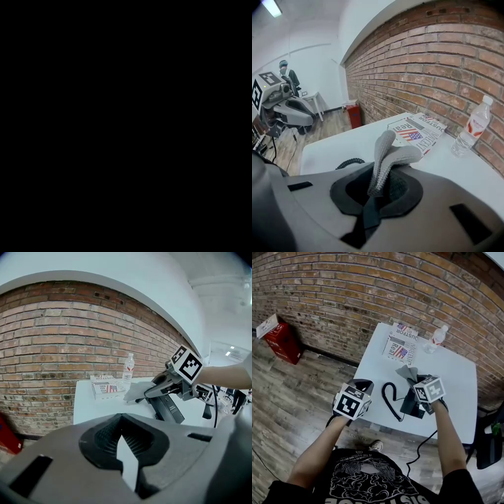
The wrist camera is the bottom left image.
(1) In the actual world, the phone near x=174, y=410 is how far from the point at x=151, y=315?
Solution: From the phone near x=174, y=410 to the point at x=151, y=315 it is 0.818m.
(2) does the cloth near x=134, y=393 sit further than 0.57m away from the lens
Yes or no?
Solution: No
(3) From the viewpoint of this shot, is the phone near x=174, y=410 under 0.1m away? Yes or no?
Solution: No
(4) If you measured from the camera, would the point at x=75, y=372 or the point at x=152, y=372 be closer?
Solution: Looking at the point at x=75, y=372 and the point at x=152, y=372, what sits nearer the lens is the point at x=75, y=372.
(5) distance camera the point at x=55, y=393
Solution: The scene depth at the point at x=55, y=393 is 0.407m.
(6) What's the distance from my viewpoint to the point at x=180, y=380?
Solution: Along the camera's viewing axis, the point at x=180, y=380 is 0.173m out.
